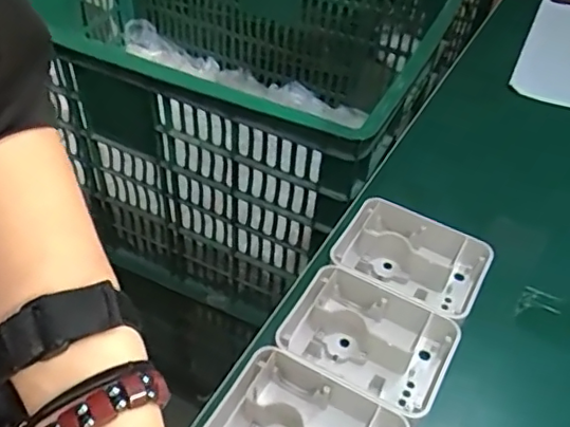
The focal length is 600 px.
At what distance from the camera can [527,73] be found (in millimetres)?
745

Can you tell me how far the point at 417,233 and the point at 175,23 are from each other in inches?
31.44

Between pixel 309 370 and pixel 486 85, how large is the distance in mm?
469

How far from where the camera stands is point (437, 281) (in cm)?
53.3

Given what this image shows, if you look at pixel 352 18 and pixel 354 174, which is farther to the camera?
pixel 352 18

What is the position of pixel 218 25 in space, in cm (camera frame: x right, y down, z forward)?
(-12.6, -35.5, 113.2)

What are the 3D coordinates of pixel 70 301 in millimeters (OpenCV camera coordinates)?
(-89, 37, 249)

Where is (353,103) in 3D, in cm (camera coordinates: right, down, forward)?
(11.8, -19.0, 103.0)

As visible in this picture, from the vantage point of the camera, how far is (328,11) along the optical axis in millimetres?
1113

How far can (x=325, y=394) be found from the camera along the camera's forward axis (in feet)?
1.48

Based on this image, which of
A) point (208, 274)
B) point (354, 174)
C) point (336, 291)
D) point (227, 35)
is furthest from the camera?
point (227, 35)

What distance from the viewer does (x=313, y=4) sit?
1.14 m

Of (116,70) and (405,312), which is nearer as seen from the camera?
(405,312)

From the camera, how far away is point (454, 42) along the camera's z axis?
5.845 feet

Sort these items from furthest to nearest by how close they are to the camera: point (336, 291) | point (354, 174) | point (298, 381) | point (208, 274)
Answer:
point (208, 274) → point (354, 174) → point (336, 291) → point (298, 381)

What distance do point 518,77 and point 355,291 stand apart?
0.39 m

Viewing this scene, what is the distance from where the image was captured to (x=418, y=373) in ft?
1.58

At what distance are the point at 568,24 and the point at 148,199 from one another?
2.042 ft

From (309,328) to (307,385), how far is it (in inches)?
2.33

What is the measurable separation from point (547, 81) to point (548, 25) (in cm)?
8.2

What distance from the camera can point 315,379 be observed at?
17.93 inches

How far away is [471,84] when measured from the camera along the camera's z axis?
2.458ft

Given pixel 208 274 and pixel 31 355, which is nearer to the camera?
pixel 31 355
